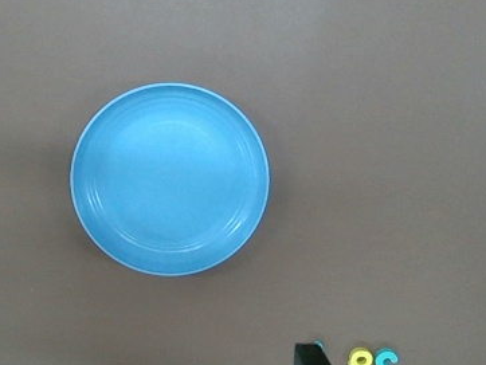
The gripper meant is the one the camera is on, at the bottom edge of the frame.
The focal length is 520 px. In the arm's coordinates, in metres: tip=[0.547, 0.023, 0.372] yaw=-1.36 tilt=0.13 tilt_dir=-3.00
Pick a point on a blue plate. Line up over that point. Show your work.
Blue plate: at (171, 180)
Spot straight below the gripper: (167, 141)
Error right in the picture: about 0.002 m
Error up in the picture: about -0.041 m
Picture right, in the arm's axes = (cos(yaw), sin(yaw)) = (cos(-1.36), sin(-1.36)) = (0.209, -0.978)
Picture up, in the arm's axes = (-sin(yaw), cos(yaw)) = (0.978, 0.209)
Move = error right * picture right + error up * picture up = 0.002 * (0.209, -0.978) + (-0.041) * (0.978, 0.209) = (-0.040, -0.011) m
New position = tip + move = (0.547, 0.023) + (-0.040, -0.011) = (0.507, 0.012) m
Length of the move = sqrt((-0.040)^2 + (-0.011)^2) = 0.041 m
Lined up to begin with (within 0.02 m)? 0.041 >= 0.02, so no
